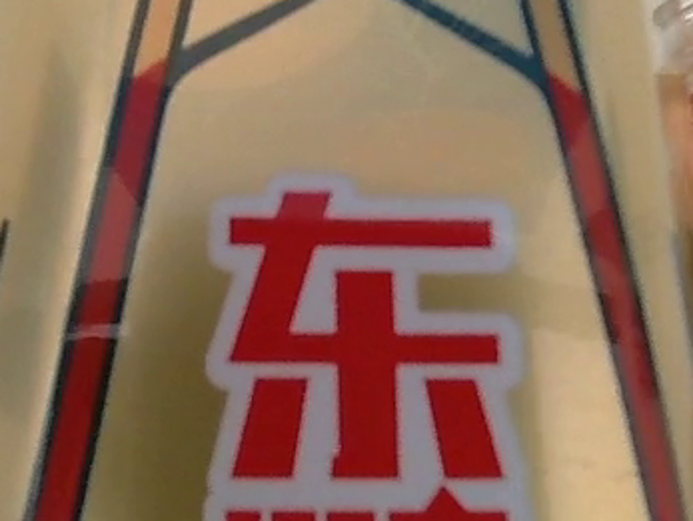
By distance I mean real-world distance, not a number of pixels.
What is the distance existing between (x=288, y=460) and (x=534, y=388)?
0.66 inches

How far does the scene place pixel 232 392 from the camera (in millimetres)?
51

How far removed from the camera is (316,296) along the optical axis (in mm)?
53

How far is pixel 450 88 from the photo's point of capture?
0.194 feet

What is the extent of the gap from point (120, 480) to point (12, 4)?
3.7cm

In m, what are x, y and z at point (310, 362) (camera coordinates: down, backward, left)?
(0.007, -0.051, 0.002)

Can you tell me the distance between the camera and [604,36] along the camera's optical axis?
6.4 cm

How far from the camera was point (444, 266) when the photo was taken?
5.4 centimetres

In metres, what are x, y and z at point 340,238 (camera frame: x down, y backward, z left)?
(-0.001, -0.054, 0.001)

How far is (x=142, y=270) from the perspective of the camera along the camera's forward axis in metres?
0.05

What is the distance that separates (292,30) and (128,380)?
0.03 meters

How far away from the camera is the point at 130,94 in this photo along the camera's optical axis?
2.20 inches

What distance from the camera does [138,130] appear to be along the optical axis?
55 millimetres

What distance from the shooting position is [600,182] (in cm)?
6.0

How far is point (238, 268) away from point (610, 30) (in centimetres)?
3.6

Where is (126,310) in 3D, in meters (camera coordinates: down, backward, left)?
(0.003, -0.051, 0.015)

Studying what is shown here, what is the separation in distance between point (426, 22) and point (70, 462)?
41 millimetres
